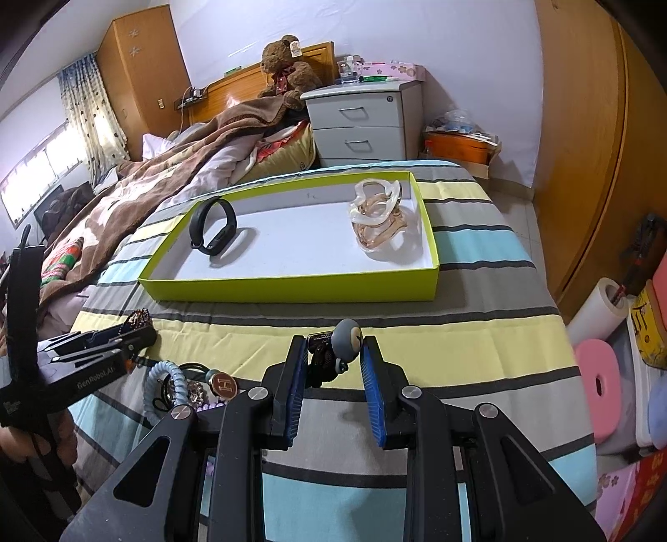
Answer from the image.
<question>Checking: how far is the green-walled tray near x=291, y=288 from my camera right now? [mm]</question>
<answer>About 180 millimeters.</answer>
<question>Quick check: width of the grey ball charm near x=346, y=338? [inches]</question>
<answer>I'd put it at 0.5 inches.</answer>
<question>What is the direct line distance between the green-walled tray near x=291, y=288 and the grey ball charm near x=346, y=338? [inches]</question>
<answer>About 3.1 inches, straight-line.</answer>
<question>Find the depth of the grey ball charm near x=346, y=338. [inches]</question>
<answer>Maybe 4.4 inches.</answer>
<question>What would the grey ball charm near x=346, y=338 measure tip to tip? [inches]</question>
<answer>Approximately 0.9 inches.</answer>
